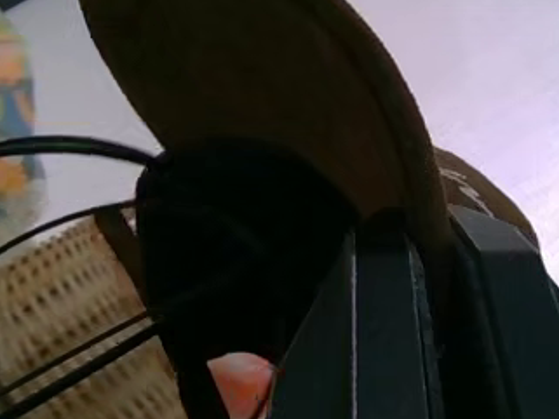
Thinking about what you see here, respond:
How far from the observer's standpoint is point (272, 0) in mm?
96

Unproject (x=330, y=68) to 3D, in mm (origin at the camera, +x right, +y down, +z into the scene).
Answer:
(7, -19, 94)

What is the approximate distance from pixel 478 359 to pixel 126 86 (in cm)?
10.1

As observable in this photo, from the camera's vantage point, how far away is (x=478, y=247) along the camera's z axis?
0.076 metres

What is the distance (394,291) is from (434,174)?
17mm

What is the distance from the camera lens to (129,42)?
5.12 inches

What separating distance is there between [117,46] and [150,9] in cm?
1.7

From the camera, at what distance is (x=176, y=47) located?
12.3 cm

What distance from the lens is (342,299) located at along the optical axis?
2.91 inches

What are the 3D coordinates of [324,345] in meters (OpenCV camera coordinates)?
(0.005, 0.014, 0.070)

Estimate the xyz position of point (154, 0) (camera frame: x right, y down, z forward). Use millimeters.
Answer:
(-21, -36, 117)

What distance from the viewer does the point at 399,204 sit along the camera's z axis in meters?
0.087

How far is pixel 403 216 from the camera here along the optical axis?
0.084 m

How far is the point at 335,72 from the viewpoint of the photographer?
93mm

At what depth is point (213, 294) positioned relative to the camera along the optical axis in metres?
0.171
